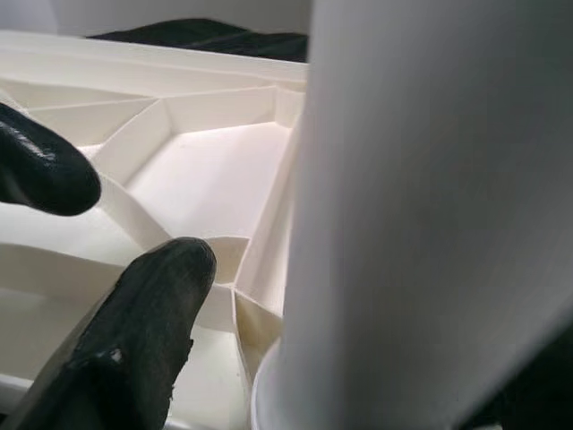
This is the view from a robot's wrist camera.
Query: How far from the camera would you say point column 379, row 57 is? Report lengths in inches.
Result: Its depth is about 2.6 in.
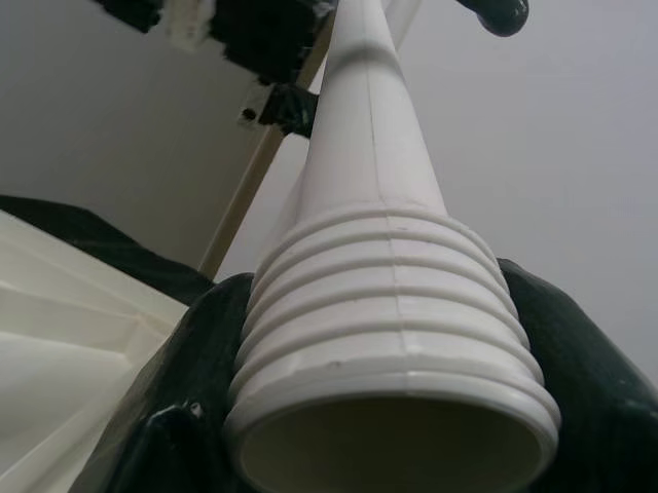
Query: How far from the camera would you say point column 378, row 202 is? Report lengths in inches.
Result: Its depth is about 2.5 in.
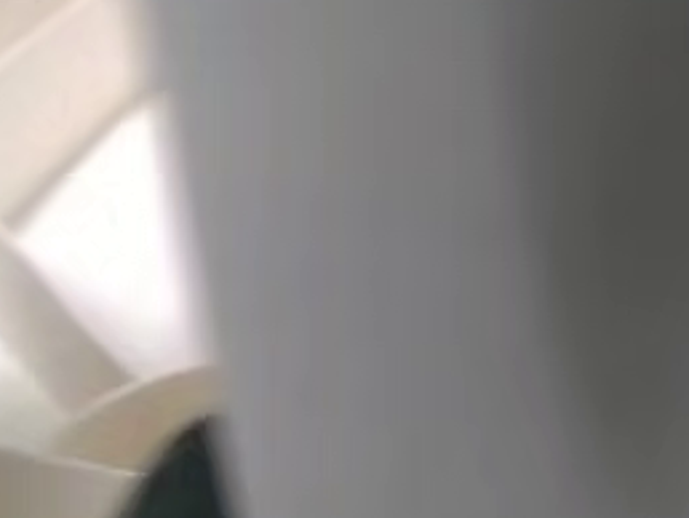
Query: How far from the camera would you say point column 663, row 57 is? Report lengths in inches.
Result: Its depth is about 1.8 in.
